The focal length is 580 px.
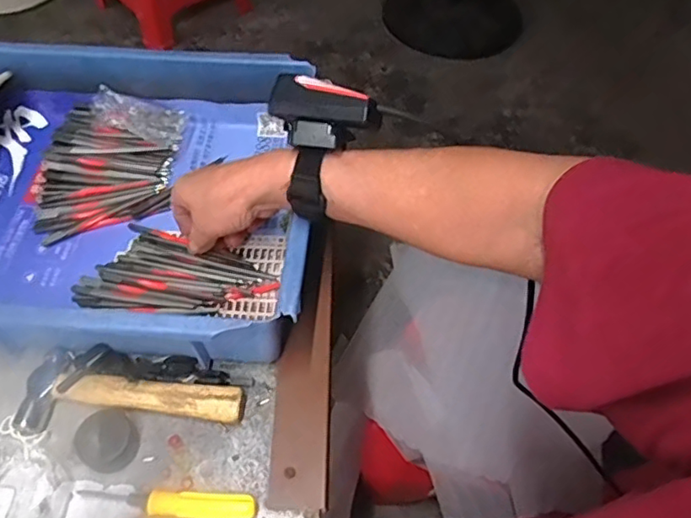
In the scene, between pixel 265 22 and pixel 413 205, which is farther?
pixel 265 22

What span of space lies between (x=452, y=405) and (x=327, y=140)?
23.50 inches

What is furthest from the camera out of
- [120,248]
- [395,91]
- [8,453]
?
[395,91]

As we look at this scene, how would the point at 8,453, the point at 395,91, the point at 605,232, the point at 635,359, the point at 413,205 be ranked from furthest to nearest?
the point at 395,91 > the point at 8,453 > the point at 413,205 > the point at 605,232 > the point at 635,359

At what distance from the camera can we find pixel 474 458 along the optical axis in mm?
802

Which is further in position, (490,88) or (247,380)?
(490,88)

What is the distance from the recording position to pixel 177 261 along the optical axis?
1.554 feet

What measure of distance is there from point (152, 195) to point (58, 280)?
108 millimetres

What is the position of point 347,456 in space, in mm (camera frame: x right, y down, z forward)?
(3, 282, 822)

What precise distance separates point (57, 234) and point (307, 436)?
28.4 centimetres

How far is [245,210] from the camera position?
40.6 centimetres

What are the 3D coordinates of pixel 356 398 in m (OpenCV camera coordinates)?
(0.017, 0.206, 0.847)

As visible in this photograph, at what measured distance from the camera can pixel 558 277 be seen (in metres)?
0.29

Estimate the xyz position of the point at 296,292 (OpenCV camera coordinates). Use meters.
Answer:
(-0.033, 0.023, 0.385)

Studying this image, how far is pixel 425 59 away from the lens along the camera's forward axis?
1827mm

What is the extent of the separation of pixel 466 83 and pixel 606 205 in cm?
149.6

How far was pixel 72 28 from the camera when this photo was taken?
1.73m

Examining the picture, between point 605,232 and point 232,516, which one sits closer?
point 605,232

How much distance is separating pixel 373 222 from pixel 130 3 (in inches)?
64.68

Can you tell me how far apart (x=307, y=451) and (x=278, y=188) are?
0.607ft

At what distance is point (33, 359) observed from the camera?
43.7cm

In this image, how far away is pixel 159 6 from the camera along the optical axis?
65.75 inches

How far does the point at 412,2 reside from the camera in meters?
1.86
